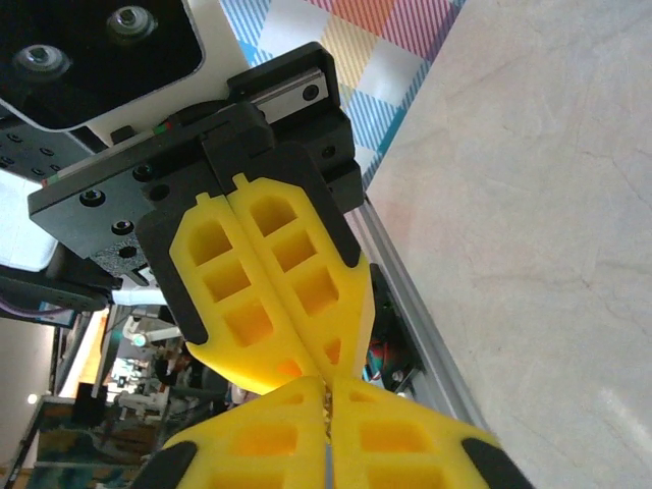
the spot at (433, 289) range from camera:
48 centimetres
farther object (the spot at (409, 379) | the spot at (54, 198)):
The spot at (409, 379)
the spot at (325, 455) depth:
7 centimetres
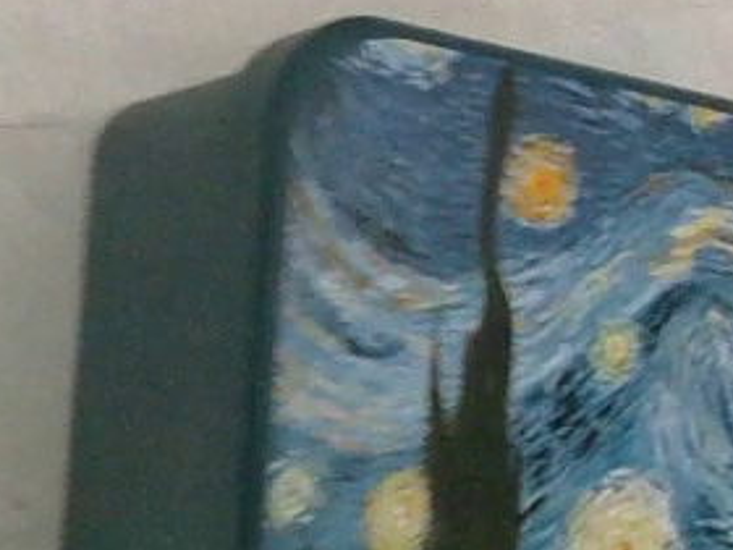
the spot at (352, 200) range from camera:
12 centimetres
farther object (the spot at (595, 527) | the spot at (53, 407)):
The spot at (53, 407)
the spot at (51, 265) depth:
18 centimetres
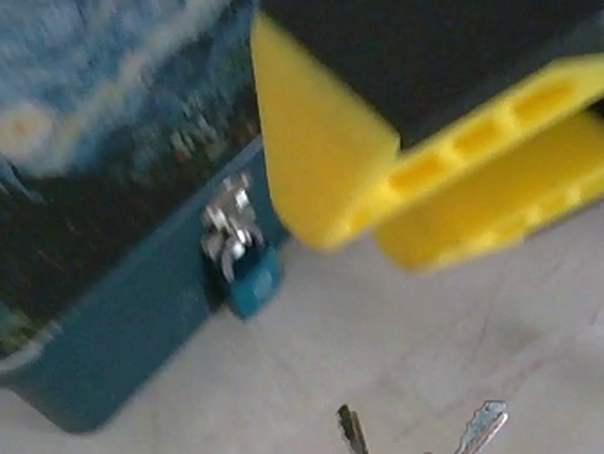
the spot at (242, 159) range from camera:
23 centimetres
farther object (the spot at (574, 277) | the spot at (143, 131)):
The spot at (574, 277)
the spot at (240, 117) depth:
23 centimetres
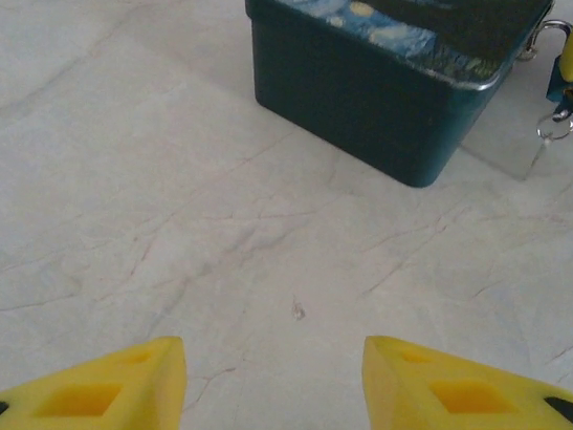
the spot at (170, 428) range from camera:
8 centimetres
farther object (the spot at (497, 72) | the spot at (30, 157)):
The spot at (30, 157)
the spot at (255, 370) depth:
18 centimetres
